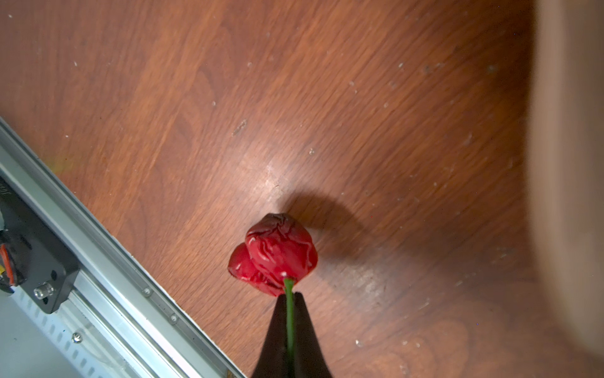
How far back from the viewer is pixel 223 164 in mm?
114

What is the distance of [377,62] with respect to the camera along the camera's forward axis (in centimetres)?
8.3

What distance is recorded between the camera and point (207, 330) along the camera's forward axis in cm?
14.8

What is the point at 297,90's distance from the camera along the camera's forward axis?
0.310 feet

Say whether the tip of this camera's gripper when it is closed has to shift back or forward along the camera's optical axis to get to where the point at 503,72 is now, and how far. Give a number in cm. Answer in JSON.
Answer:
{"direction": "back", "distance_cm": 2.2}

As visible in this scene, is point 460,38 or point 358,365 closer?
point 460,38

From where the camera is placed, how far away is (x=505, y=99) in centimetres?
7.5

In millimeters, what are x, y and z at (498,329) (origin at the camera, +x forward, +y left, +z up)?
(95, -91, -60)

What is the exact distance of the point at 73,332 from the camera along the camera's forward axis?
0.628ft

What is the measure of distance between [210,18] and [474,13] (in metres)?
0.105

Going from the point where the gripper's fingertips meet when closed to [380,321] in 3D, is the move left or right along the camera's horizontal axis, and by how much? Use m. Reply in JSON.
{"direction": "right", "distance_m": 0.044}

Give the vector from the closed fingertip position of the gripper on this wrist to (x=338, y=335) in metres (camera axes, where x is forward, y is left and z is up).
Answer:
(0.023, -0.024, -0.026)

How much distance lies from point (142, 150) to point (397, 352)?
6.98 inches

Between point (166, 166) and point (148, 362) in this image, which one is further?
point (148, 362)

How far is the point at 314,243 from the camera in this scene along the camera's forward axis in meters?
0.108

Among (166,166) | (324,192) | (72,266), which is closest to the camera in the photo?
(324,192)

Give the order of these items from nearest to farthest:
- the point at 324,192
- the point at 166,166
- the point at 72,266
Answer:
the point at 324,192 < the point at 166,166 < the point at 72,266

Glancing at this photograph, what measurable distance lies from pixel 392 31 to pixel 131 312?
0.239 m

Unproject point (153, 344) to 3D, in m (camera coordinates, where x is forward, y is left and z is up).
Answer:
(0.171, 0.114, -0.118)

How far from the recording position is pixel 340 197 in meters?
0.099

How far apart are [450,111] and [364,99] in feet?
0.106

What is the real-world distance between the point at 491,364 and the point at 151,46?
22.1cm

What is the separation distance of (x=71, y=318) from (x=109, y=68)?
20.7cm

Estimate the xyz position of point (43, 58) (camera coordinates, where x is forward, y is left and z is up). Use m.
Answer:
(0.130, 0.155, 0.074)

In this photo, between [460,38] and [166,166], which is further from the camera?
[166,166]

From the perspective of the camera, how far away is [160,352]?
0.560 ft

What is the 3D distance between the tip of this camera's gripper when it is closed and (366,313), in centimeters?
4.1
